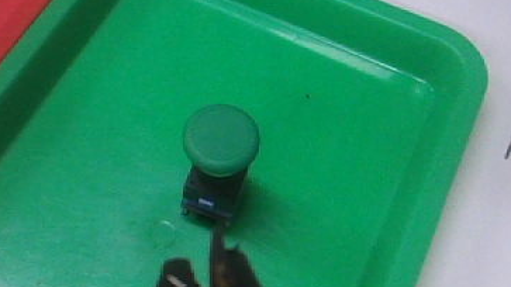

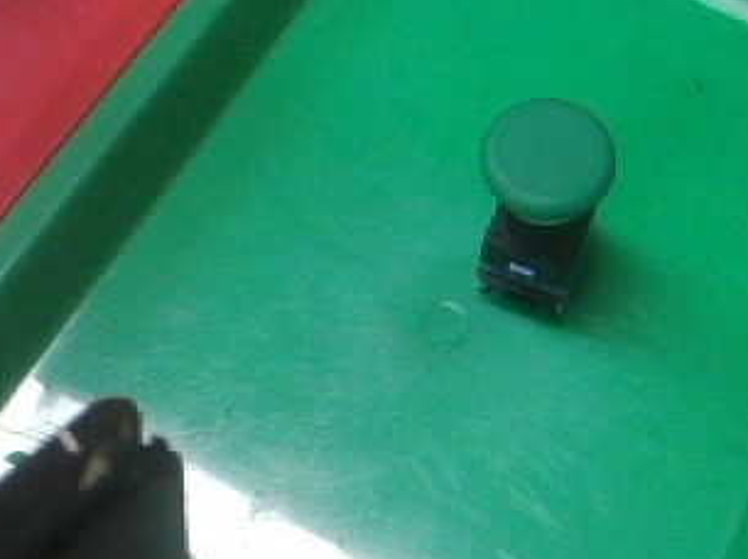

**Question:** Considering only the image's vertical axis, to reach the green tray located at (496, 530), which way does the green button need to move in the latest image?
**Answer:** down

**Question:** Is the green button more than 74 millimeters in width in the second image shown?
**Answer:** no

